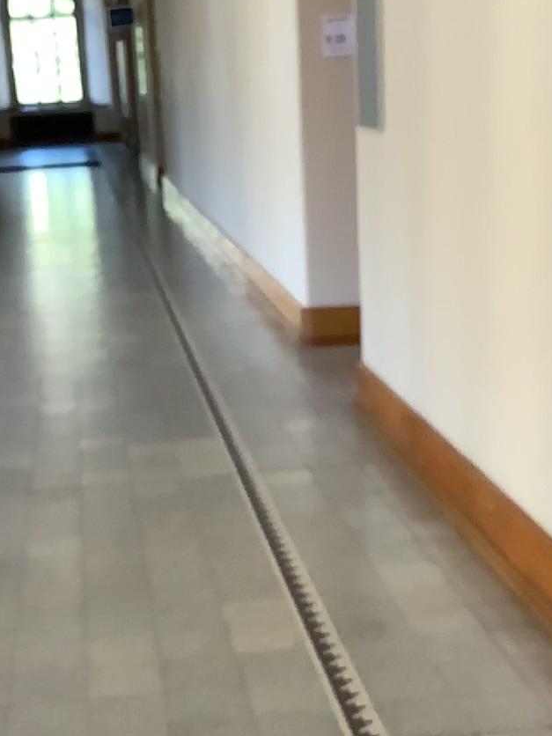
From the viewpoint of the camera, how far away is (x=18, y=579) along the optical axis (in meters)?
4.38

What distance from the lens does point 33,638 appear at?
153 inches

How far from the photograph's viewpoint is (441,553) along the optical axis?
4.49 meters

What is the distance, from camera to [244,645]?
3.80 m

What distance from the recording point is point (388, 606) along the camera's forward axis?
4044 mm

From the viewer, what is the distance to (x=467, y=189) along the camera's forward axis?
14.8 feet

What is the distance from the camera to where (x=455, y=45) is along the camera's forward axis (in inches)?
181
